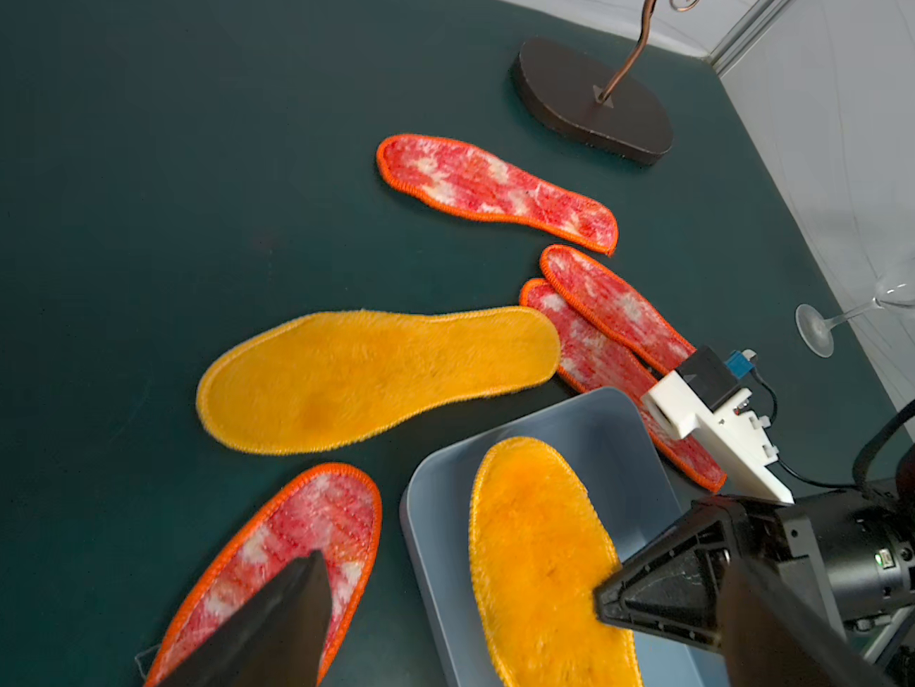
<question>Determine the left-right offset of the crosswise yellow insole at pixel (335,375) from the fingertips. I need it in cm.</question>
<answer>Left 11.8 centimetres</answer>
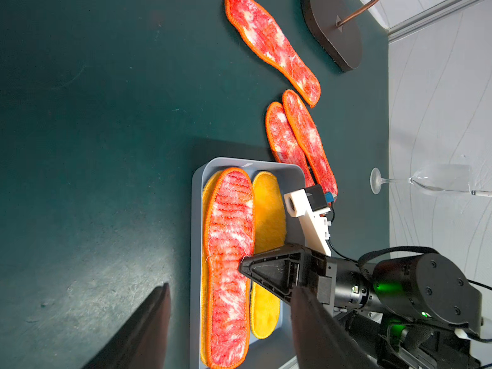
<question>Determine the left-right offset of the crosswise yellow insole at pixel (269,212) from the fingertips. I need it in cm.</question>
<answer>Right 5.9 centimetres</answer>
